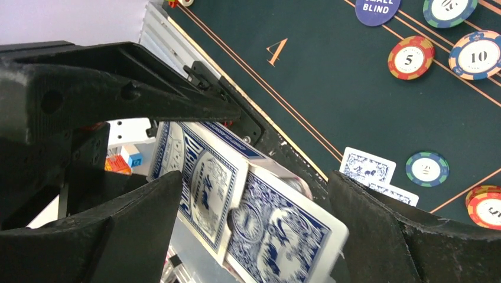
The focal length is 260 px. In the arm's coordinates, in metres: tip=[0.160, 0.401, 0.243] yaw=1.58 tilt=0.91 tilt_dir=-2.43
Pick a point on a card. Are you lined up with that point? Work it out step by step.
Card: at (364, 166)
Going straight down, the gripper lands at: (251, 190)
Gap right in the picture ≈ -0.005 m, after correcting for the viewing angle (in raw pixels, the point is right of the landing spot)
Gap up in the picture ≈ -0.032 m, after correcting for the viewing angle (in raw pixels, the point is above the landing spot)
Picture right, in the arm's axes = (cos(yaw), sin(yaw)) = (cos(1.58), sin(1.58)) = (-0.009, 1.000)
Picture up, in the arm's axes = (-sin(yaw), cos(yaw)) = (-1.000, -0.009)
Move = gap right × picture right + gap up × picture up = -0.005 × (-0.009, 1.000) + (-0.032) × (-1.000, -0.009) = (0.032, -0.005) m
Target = tip + move = (0.160, 0.401) + (0.032, -0.005) = (0.192, 0.396) m
Distance to move = √(0.032² + (-0.005)²) = 0.032 m
Lined up (within 0.02 m)? 0.032 ≥ 0.02, so no
